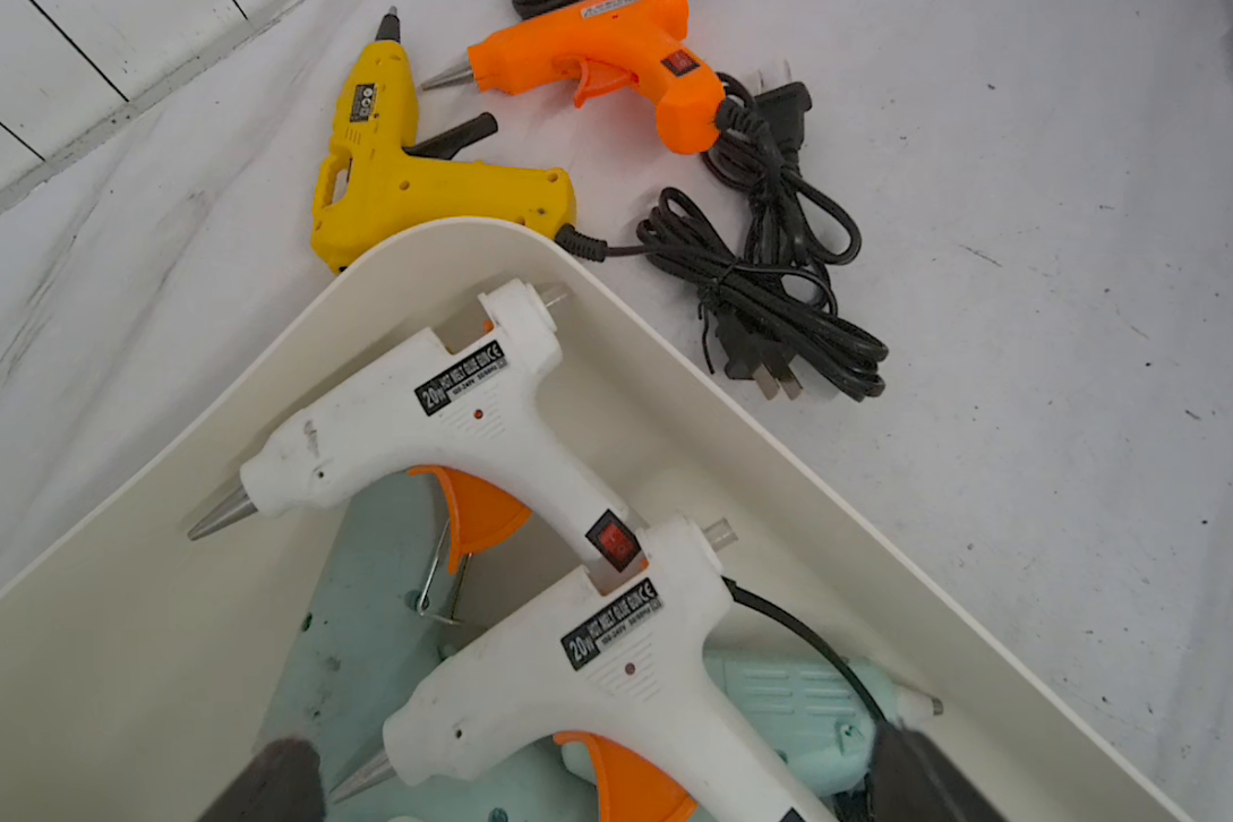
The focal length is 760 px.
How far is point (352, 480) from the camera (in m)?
0.21
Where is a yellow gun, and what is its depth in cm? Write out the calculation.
Pixel: (392, 181)
Edges: (337, 272), (484, 115)
Size in the image = sqrt((484 - 337)^2 + (272 - 115)^2) = 215 px
True size: about 9.1 cm
Depth = focal length * true size / size in the image = 760 * 9.1 / 215 = 32.2 cm
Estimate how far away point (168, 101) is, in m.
0.38
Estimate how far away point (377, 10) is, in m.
0.38
